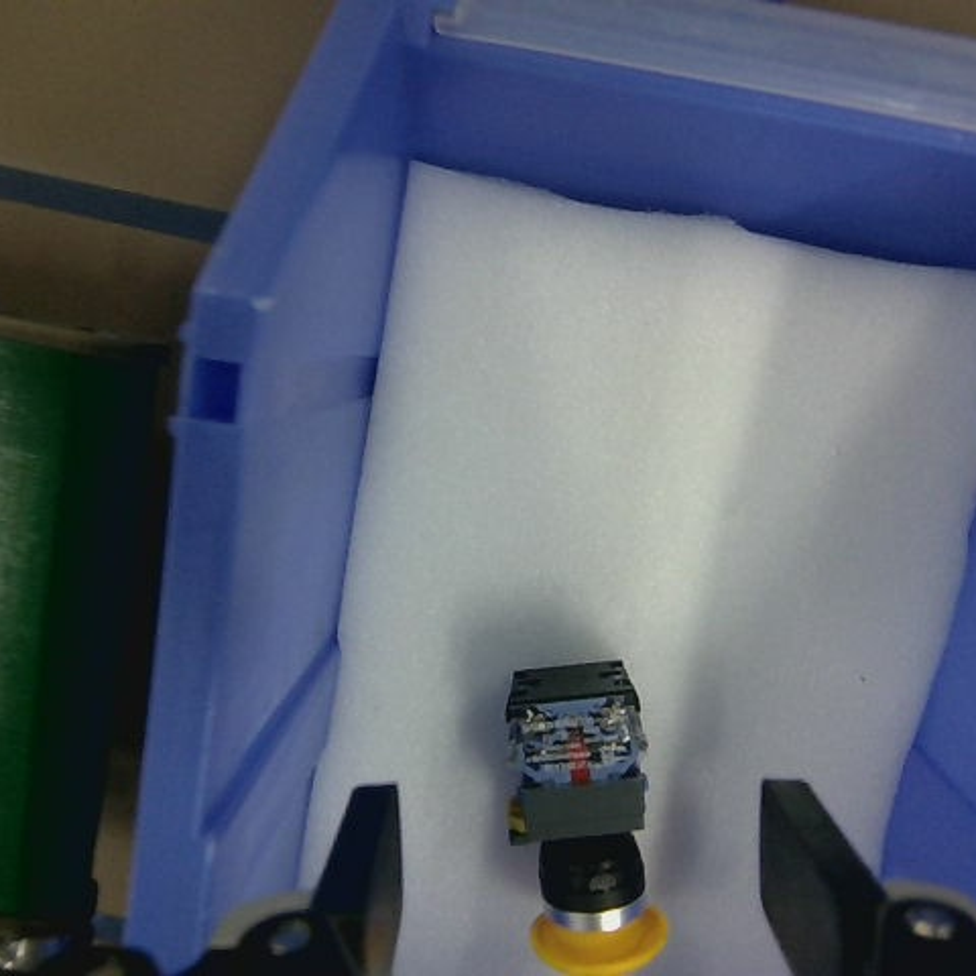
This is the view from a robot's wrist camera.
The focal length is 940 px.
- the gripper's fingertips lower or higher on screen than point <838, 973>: higher
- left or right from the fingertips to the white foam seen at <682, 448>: right
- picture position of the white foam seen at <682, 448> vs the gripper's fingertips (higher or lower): higher
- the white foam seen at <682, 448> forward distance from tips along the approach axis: 0.11 m
